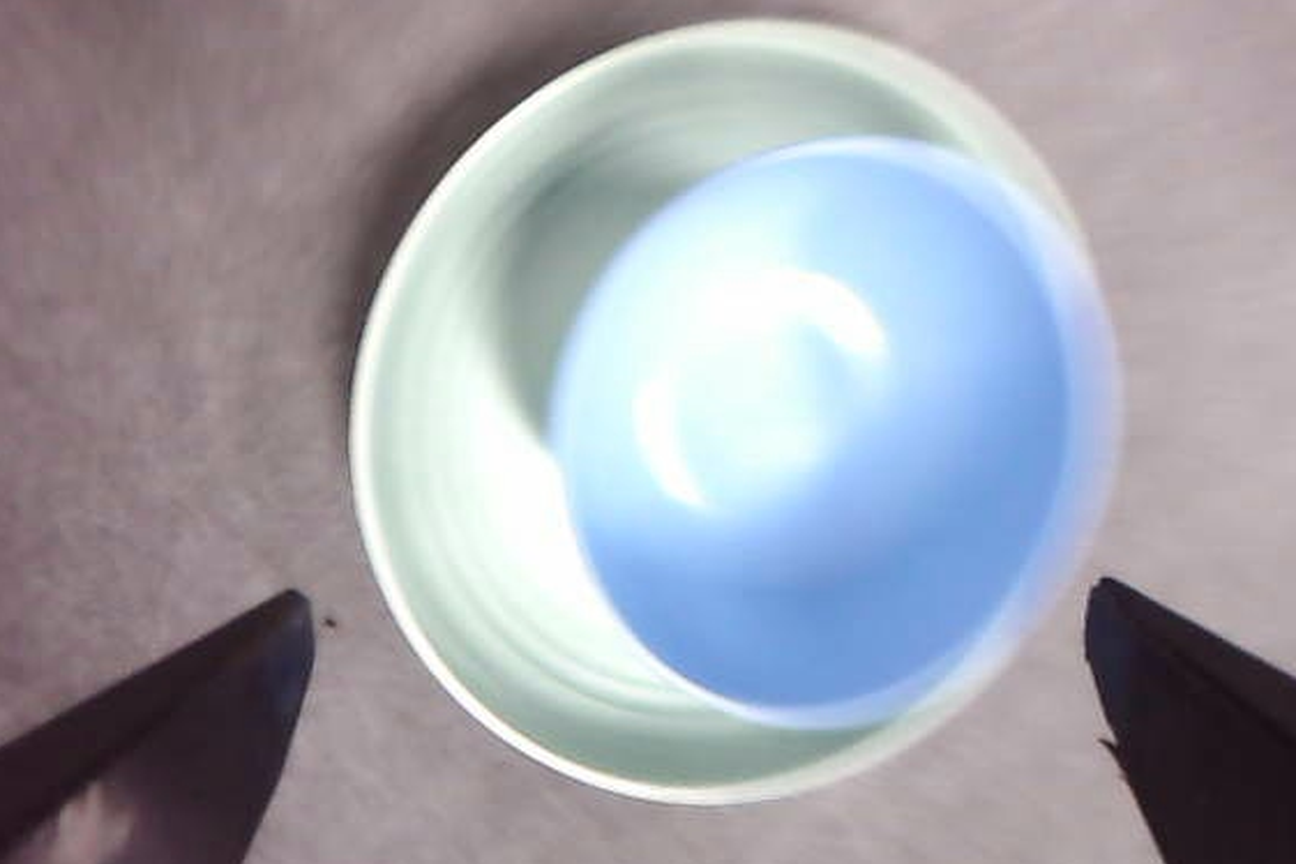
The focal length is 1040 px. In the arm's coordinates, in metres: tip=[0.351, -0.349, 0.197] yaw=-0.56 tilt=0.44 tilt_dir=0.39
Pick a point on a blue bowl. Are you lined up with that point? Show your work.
Blue bowl: pixel (833, 413)
Spot straight below the gripper: (552, 471)
Offset right in the picture ≈ 0.081 m
Offset up in the picture ≈ 0.014 m
Picture right, in the arm's axes = (cos(yaw), sin(yaw)) = (cos(-0.56), sin(-0.56)) = (0.847, -0.531)
Picture up, in the arm's axes = (-sin(yaw), cos(yaw)) = (0.531, 0.847)
Move = offset right · picture right + offset up · picture up = 0.081 · (0.847, -0.531) + 0.014 · (0.531, 0.847) = (0.076, -0.031) m
New position = tip + move = (0.351, -0.349) + (0.076, -0.031) = (0.427, -0.380) m
Distance to move = √(0.076² + (-0.031)²) = 0.082 m
Lined up (within 0.02 m)? 0.082 ≥ 0.02, so no
